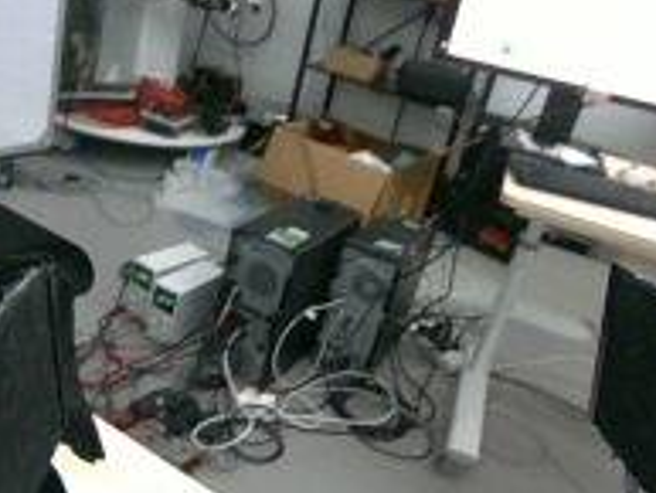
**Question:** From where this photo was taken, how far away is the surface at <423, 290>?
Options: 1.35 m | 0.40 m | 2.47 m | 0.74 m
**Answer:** 2.47 m

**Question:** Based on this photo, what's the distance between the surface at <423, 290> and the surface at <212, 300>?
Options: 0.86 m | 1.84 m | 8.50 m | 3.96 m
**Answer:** 0.86 m

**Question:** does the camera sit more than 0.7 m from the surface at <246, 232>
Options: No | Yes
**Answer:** Yes

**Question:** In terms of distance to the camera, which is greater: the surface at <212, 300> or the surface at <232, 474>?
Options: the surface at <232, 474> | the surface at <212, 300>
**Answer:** the surface at <212, 300>

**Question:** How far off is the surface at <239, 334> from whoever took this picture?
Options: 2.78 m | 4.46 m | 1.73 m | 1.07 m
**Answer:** 1.73 m

